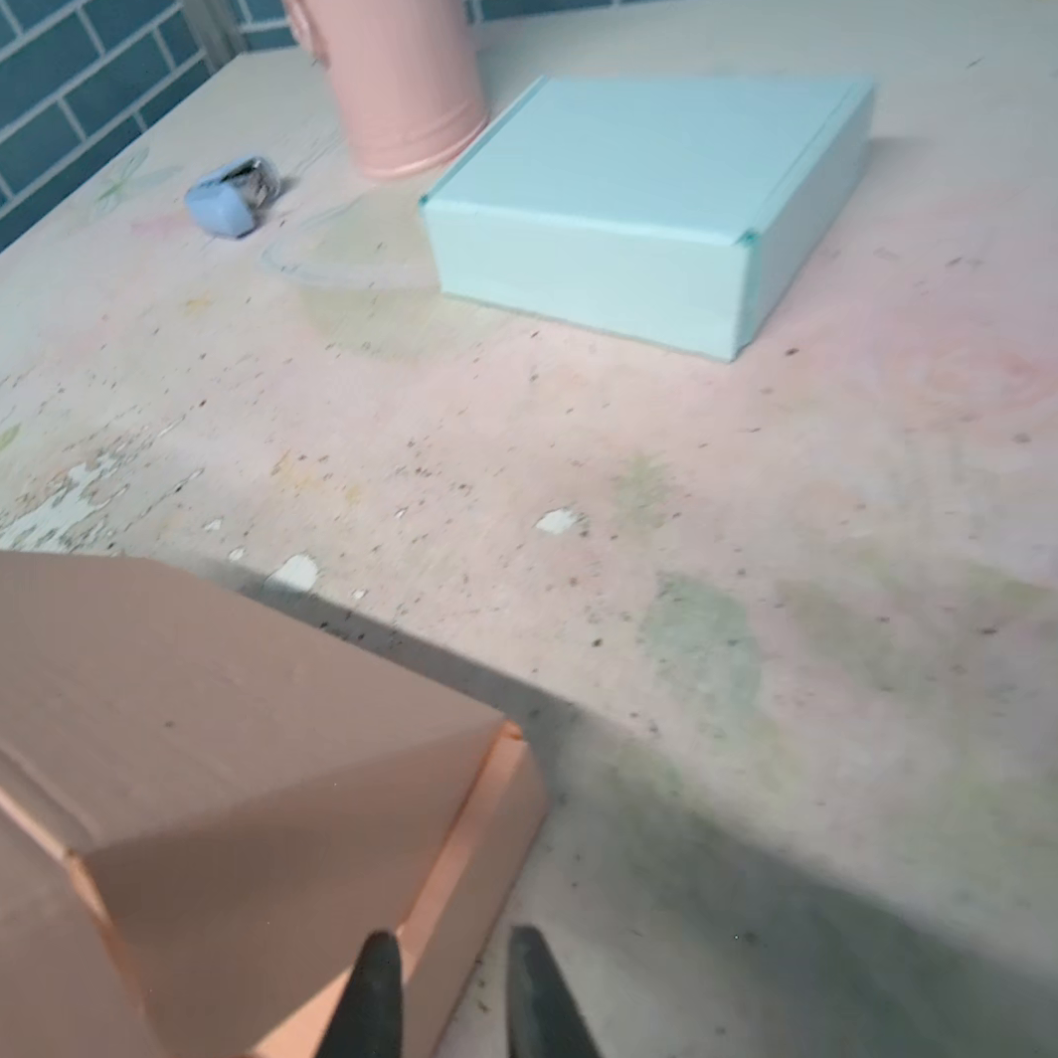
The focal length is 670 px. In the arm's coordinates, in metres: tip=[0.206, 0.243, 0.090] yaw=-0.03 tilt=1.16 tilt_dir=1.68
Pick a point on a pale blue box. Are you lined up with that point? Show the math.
Pale blue box: at (636, 210)
Going straight down, the gripper lands at: (546, 1037)
Error right in the picture ≈ 0.069 m
Error up in the picture ≈ 0.235 m
Picture right, in the arm's axes = (cos(yaw), sin(yaw)) = (cos(-0.03), sin(-0.03)) = (1.000, -0.030)
Picture up, in the arm's axes = (-sin(yaw), cos(yaw)) = (0.030, 1.000)
Move = error right · picture right + error up · picture up = 0.069 · (1.000, -0.030) + 0.235 · (0.030, 1.000) = (0.076, 0.233) m
Goal = tip + move = (0.206, 0.243) + (0.076, 0.233) = (0.282, 0.476) m
Length of the move = √(0.076² + 0.233²) = 0.245 m
Lined up (within 0.02 m)? 0.245 ≥ 0.02, so no
